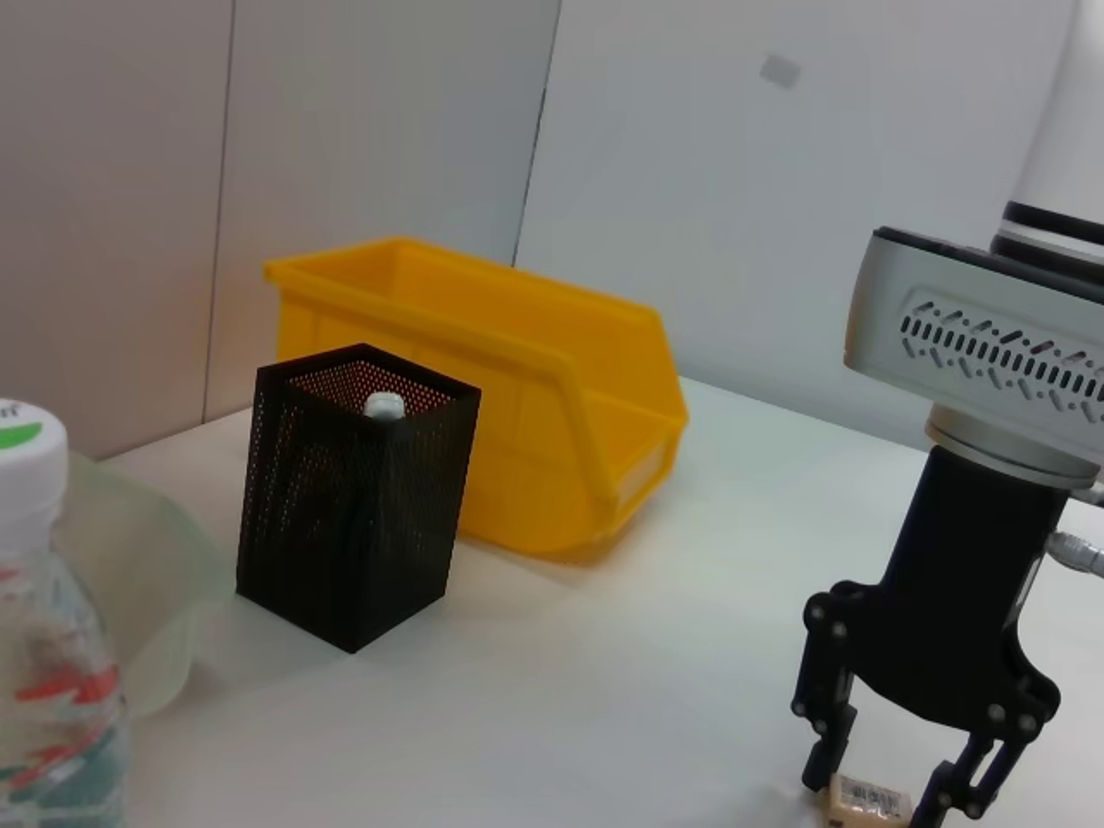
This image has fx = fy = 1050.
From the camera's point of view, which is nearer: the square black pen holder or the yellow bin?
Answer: The square black pen holder.
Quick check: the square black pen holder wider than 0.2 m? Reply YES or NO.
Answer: NO.
